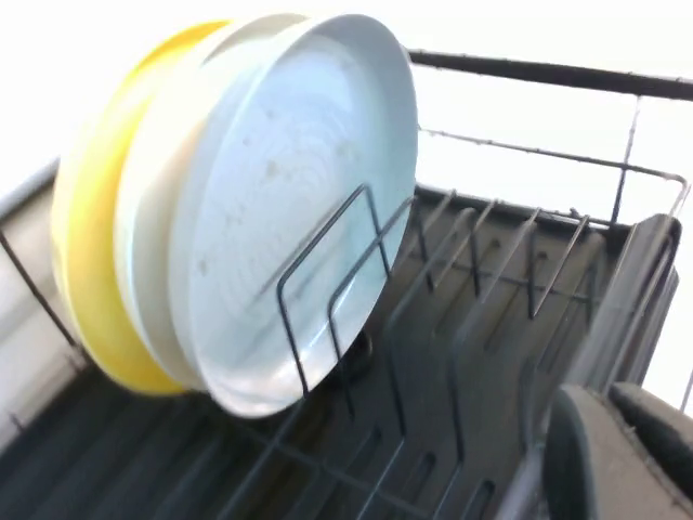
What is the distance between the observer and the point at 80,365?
1.483 feet

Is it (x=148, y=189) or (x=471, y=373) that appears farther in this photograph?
(x=471, y=373)

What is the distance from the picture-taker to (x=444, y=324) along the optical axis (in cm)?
43.7

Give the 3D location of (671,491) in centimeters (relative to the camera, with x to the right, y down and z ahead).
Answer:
(3.9, 2.7, 8.0)

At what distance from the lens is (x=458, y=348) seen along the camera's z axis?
0.41m

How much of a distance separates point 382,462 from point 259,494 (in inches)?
2.80

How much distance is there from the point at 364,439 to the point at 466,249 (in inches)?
6.76

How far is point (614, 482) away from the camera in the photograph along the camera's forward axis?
0.268 feet

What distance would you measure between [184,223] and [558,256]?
0.28 metres

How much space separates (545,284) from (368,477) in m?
0.18

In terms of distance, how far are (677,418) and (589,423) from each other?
1.4 cm

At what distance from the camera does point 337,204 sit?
15.38 inches

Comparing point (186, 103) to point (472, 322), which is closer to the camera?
point (186, 103)

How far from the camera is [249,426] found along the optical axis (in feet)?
1.32

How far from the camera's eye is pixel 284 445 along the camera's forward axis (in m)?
0.39

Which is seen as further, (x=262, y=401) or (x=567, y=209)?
(x=567, y=209)

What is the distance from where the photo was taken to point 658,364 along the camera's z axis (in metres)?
0.39

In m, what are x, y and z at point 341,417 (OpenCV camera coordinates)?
(-0.005, 0.092, 0.399)

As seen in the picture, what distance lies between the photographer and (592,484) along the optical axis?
84 mm

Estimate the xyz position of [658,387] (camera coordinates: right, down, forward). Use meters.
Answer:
(0.176, 0.069, 0.378)

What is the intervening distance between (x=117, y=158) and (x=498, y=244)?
0.893 feet
